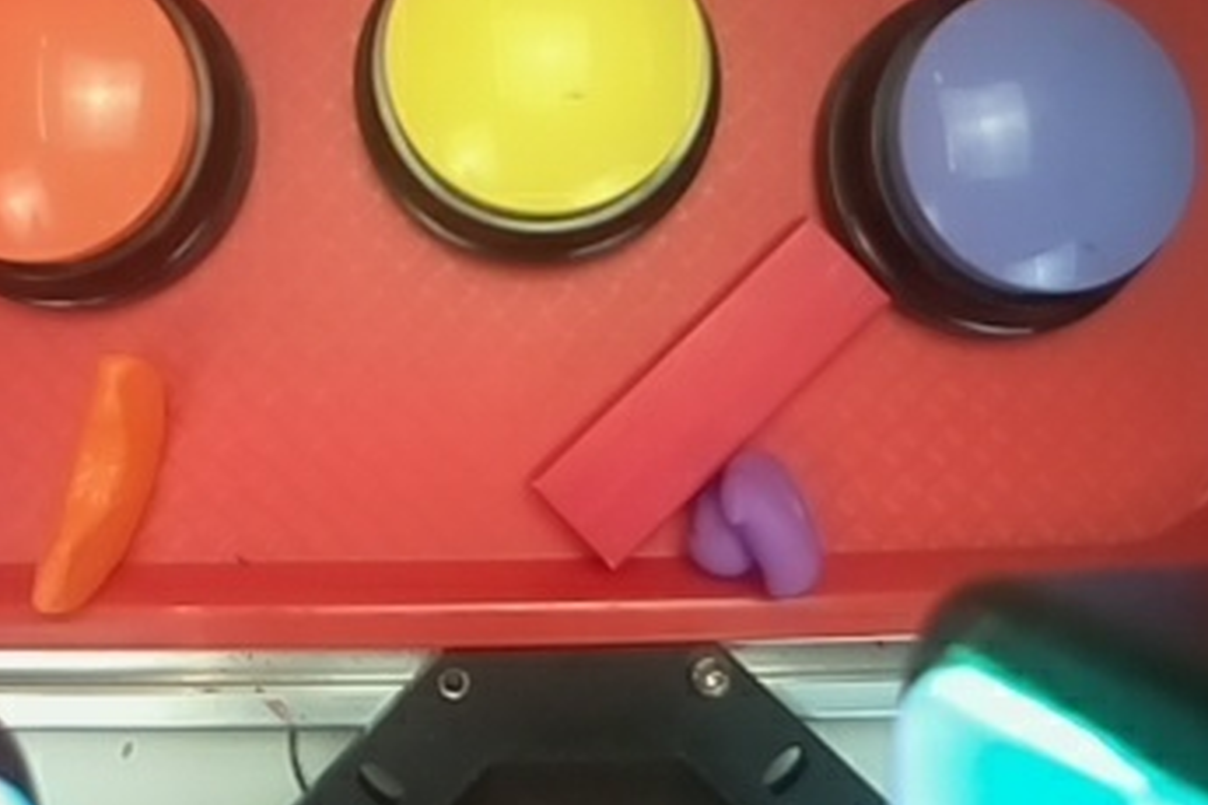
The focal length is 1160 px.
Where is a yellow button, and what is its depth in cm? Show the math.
Pixel: (547, 71)
Edge pixels: (358, 80), (716, 80)
Apparent span = 716 - 358 = 358 px
Physical span ≈ 8.0 cm
Distance = focal length · physical span / apparent span = 1160 · 8.0 / 358 = 25.9 cm
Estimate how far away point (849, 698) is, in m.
0.283
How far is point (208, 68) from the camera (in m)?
0.265
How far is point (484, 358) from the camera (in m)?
0.285
